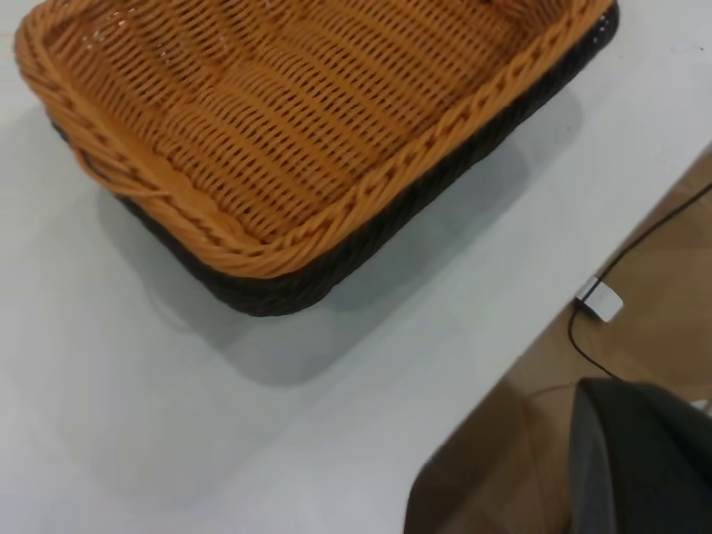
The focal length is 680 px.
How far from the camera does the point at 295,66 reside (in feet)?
1.51

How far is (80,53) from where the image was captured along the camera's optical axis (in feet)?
1.25

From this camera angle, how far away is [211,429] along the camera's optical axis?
408mm

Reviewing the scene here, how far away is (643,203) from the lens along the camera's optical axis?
493 millimetres

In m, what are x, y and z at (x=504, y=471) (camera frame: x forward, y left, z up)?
(1.148, -0.236, -0.329)

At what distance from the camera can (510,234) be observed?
1.562 ft

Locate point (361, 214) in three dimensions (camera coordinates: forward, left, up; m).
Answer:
(0.312, 0.001, 0.028)

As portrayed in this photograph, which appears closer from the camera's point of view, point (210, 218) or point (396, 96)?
point (210, 218)

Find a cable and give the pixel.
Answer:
[639, 240]

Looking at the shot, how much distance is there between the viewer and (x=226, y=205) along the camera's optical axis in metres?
0.41

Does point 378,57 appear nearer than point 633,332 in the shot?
Yes

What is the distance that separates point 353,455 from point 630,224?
0.26m

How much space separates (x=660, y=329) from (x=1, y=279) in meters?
1.17

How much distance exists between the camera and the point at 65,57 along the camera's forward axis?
0.37 meters

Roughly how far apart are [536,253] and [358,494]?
0.662 ft

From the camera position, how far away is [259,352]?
0.43 meters

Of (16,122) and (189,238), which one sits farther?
(16,122)

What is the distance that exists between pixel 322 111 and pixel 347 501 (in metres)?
0.24
